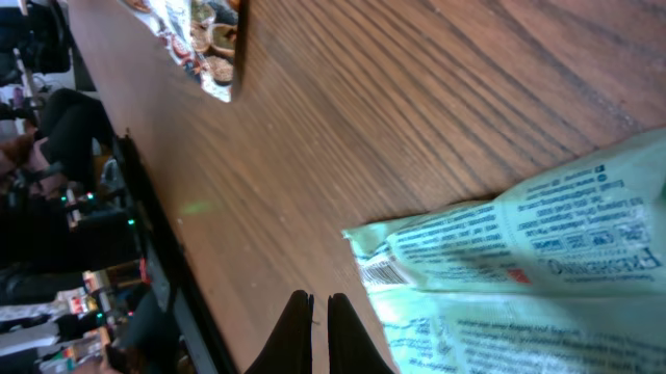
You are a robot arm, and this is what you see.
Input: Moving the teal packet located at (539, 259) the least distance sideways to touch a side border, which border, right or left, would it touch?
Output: Right.
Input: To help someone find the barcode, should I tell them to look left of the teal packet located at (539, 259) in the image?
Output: Yes.
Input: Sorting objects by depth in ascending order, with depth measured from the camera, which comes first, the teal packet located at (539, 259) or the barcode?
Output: The teal packet.
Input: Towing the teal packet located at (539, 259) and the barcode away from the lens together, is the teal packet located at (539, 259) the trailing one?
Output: Yes.
